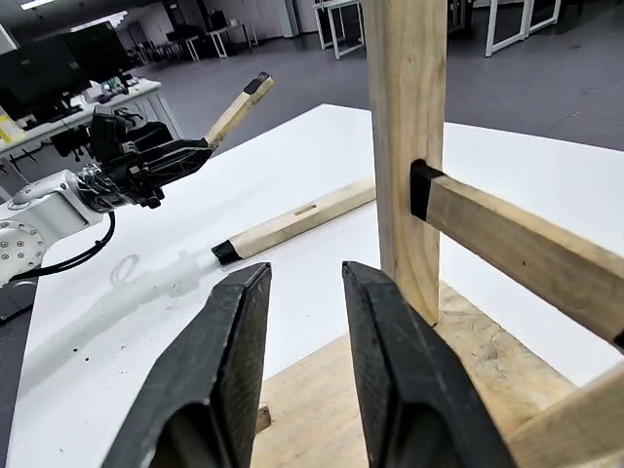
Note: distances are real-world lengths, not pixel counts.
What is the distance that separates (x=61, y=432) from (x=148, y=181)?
0.850 feet

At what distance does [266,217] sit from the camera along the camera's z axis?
0.45m

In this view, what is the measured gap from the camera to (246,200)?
1.662 ft

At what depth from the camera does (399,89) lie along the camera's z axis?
0.13m

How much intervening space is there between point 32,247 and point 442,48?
0.40 metres

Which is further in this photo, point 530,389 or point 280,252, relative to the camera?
point 280,252

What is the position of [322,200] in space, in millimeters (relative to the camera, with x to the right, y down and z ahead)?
(17, -70, 397)

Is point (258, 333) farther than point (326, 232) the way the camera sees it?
No

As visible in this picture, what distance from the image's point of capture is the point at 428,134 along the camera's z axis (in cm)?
14.6

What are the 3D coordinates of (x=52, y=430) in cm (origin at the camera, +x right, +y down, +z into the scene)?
(-24.5, 16.9, 27.6)

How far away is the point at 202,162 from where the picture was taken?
36.5 centimetres

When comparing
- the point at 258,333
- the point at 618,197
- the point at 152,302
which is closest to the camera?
the point at 258,333

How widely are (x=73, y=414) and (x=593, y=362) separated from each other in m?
0.43

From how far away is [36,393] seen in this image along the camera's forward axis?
0.31m

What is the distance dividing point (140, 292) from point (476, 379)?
1.285ft

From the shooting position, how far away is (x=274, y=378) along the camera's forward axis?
22.6cm

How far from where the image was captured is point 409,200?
0.521ft

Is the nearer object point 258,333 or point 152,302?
point 258,333

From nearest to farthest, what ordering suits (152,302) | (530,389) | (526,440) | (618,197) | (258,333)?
1. (258,333)
2. (526,440)
3. (530,389)
4. (618,197)
5. (152,302)

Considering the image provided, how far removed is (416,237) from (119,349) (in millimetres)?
334

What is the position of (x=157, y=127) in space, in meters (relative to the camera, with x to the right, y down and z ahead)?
(-0.184, -0.151, 0.359)

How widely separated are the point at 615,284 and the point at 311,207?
1.082ft

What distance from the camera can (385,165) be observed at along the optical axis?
0.15 meters
